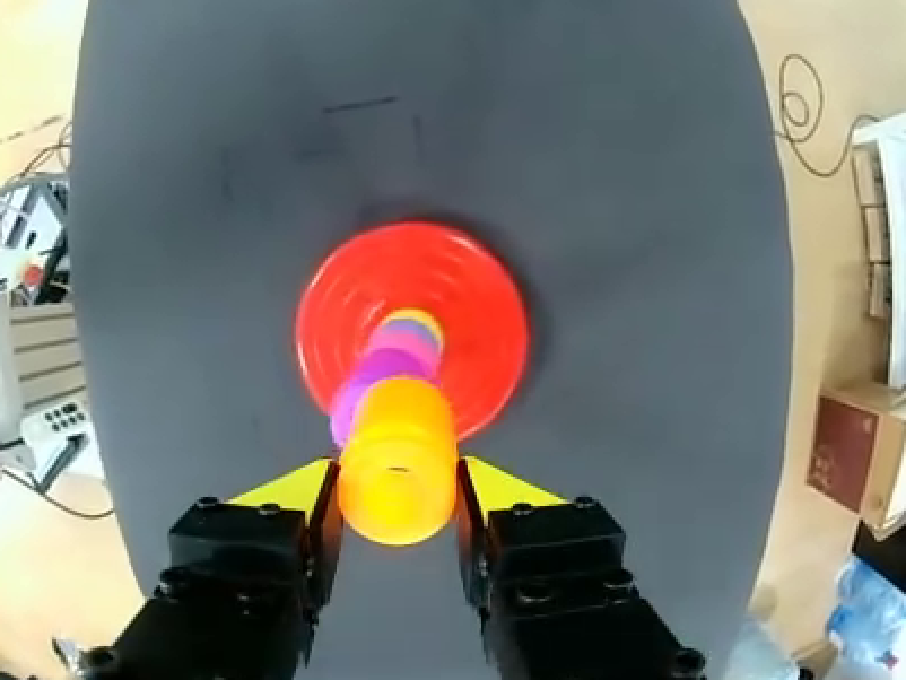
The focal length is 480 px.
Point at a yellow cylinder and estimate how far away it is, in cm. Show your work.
Location: (398, 459)
Endpoints: (341, 457), (454, 465)
Apparent span = √((454 − 341)² + (465 − 457)²) = 113 px
Actual span ≈ 2.7 cm
Distance from the camera = focal length × actual span / apparent span = 480 × 2.7 / 113 = 11.5 cm
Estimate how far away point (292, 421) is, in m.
0.373
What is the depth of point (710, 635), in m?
0.355
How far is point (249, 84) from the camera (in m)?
0.358
